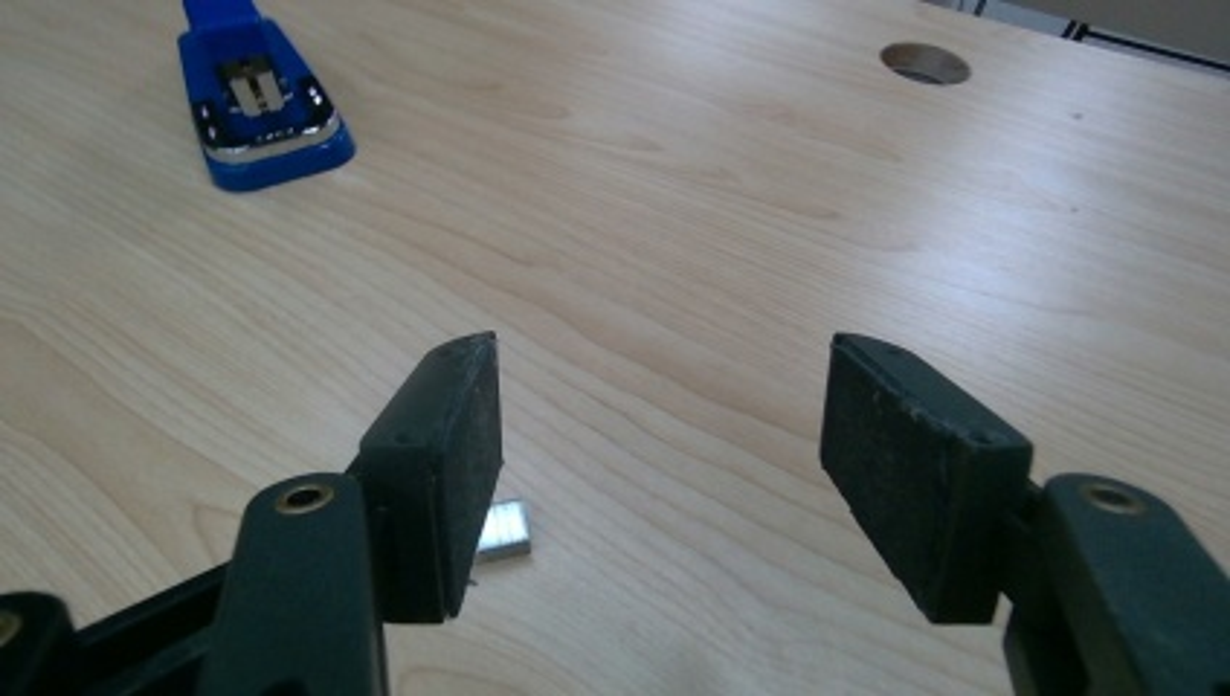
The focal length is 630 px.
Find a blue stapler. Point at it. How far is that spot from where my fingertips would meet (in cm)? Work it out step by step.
Where the fingertips would meet: pixel (663, 395), depth ≈ 11.2 cm
Blue stapler: pixel (268, 117), depth ≈ 26.1 cm
Forward = object depth − fingertip depth = 26.1 − 11.2 = 14.9 cm
Right of the fingertips ≈ -15.3 cm
Down from the fingertips ≈ -10.5 cm
Distance = √(forward² + right² + down²) = √(14.9² + (-15.3)² + (-10.5)²) = 23.8 cm
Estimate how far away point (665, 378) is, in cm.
20.3
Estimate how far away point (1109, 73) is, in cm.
34.0
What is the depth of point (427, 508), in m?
0.071
